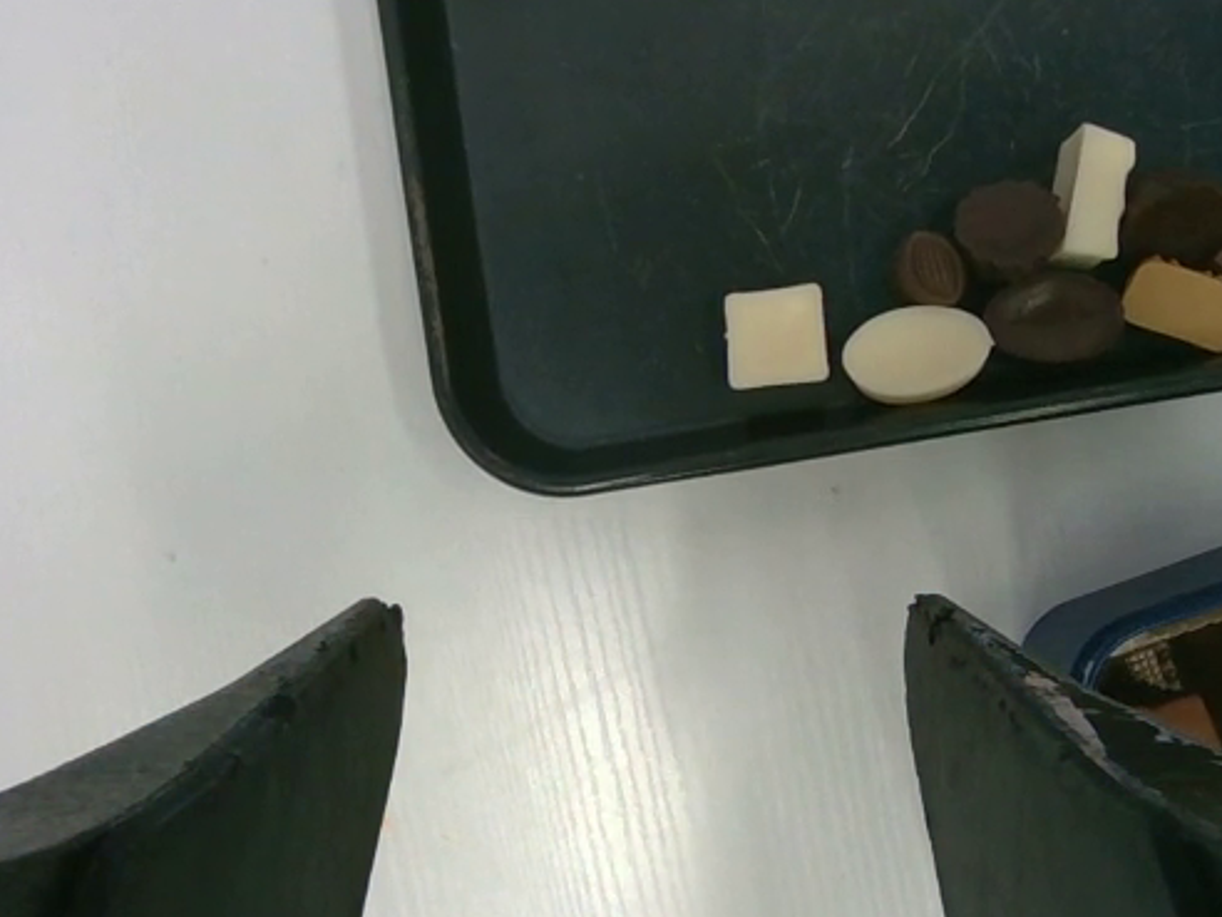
<question>How broad is the chocolate at 1054,316?</question>
<answer>Around 2.5 cm</answer>
<question>How far is the black tray at 724,70 from me, looking through this camera?</question>
<answer>Around 32.1 cm</answer>
<question>Tell me how long the chocolate at 1054,316 is, end to end.</question>
<answer>Around 3.7 cm</answer>
